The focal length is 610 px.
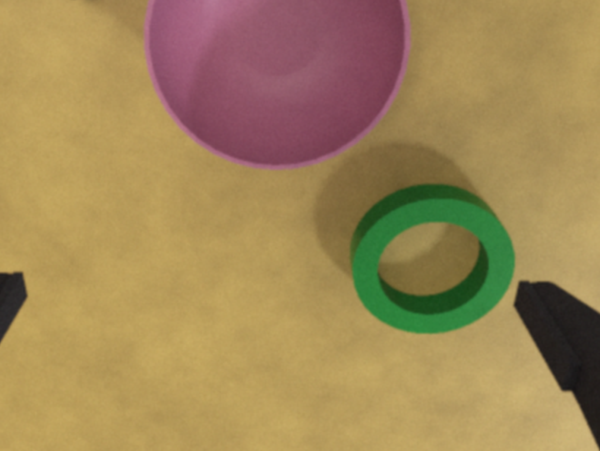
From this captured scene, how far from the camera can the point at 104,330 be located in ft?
1.607

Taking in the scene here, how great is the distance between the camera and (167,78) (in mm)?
350

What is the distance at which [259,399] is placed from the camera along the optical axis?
0.525 meters

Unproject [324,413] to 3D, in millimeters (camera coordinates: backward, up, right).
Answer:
(-533, -159, 20)

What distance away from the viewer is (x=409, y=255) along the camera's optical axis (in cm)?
45.8

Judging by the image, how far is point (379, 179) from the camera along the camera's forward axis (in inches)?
16.85

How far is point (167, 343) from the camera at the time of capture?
496 millimetres

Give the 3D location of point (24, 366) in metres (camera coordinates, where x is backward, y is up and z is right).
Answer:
(-0.508, -0.120, -0.234)

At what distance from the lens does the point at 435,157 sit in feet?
1.379

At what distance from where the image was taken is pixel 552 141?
41.6 centimetres

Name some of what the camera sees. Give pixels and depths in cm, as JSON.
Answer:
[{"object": "bowl", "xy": [277, 35], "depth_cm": 37.4}]
